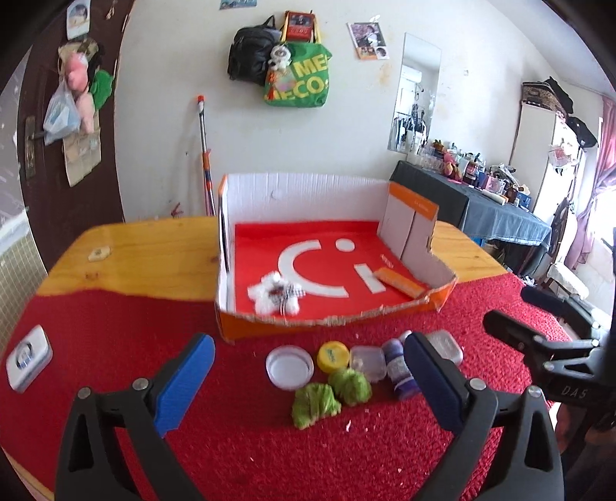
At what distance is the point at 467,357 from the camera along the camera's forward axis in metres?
0.215

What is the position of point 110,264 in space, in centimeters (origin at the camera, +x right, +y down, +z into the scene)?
(-32.8, -0.1, 29.2)

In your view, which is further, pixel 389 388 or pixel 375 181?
pixel 375 181

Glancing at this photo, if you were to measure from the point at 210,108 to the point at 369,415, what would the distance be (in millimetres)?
1390

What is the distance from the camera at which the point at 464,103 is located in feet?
3.967

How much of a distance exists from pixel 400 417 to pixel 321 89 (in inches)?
52.34

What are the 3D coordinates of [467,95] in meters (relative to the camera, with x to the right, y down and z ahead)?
(1.251, -1.333, 1.175)

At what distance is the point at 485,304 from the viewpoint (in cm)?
29.8

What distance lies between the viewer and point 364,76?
1072 mm

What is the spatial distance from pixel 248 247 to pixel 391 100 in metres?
1.466

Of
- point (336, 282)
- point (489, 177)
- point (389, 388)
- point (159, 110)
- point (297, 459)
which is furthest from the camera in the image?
point (489, 177)

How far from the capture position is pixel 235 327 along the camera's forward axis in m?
0.204

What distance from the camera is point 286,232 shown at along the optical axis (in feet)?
1.282

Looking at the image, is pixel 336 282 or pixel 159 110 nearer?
pixel 336 282

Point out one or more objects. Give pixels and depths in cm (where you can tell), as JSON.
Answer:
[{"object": "white lid", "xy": [290, 366], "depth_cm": 20.0}, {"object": "purple bottle", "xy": [399, 370], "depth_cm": 18.2}, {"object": "white tin", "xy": [29, 358]}, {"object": "yellow cap", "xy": [333, 357], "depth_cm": 20.3}, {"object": "red mat", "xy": [116, 347], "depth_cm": 17.8}, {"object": "white fluffy toy", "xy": [275, 295], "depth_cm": 25.4}]

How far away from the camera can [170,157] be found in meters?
1.066

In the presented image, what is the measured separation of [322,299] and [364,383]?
0.125 m

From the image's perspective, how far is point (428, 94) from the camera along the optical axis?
1.160 metres
